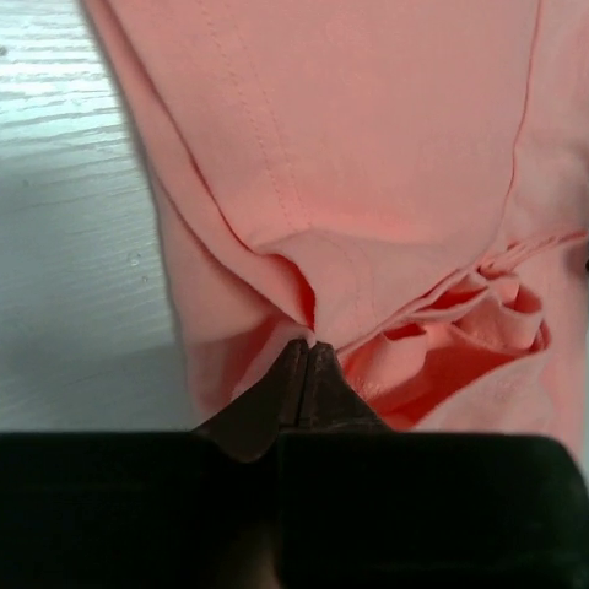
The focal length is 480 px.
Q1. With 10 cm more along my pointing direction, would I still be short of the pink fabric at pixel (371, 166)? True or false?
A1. False

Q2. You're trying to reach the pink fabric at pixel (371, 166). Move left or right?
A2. right

